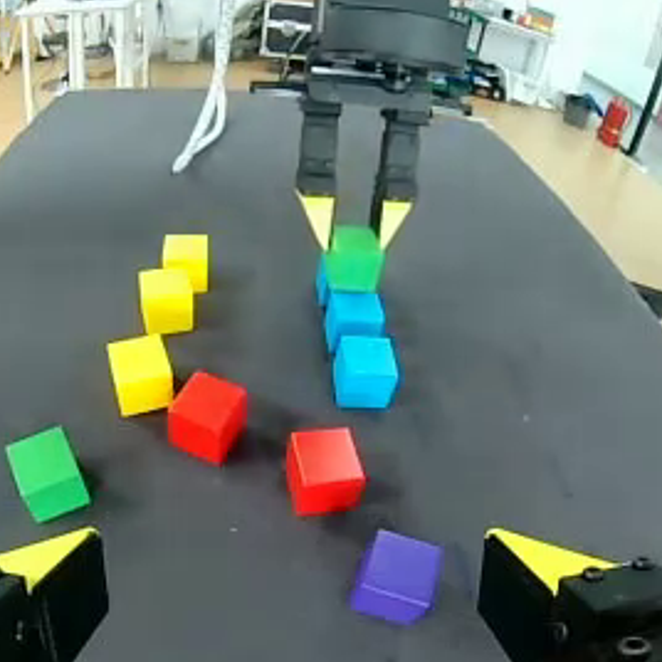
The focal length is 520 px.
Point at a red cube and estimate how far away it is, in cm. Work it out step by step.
Location: (327, 482)
Endpoints: (318, 432), (331, 510)
Apparent span = sqrt((331 - 318)**2 + (510 - 432)**2) = 79 px
True span ~ 3.8 cm
Depth = focal length * true span / apparent span = 520 * 3.8 / 79 = 25.0 cm
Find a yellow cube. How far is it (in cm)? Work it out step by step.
Location: (139, 361)
Endpoints: (135, 340), (149, 410)
Apparent span = sqrt((149 - 135)**2 + (410 - 340)**2) = 71 px
True span ~ 3.8 cm
Depth = focal length * true span / apparent span = 520 * 3.8 / 71 = 27.8 cm
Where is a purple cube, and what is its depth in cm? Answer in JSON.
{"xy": [398, 576], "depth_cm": 20.0}
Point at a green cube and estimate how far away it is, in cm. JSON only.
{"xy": [45, 473], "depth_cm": 20.7}
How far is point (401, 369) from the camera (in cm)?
33.3
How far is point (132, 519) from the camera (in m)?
0.232
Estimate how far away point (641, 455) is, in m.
0.304
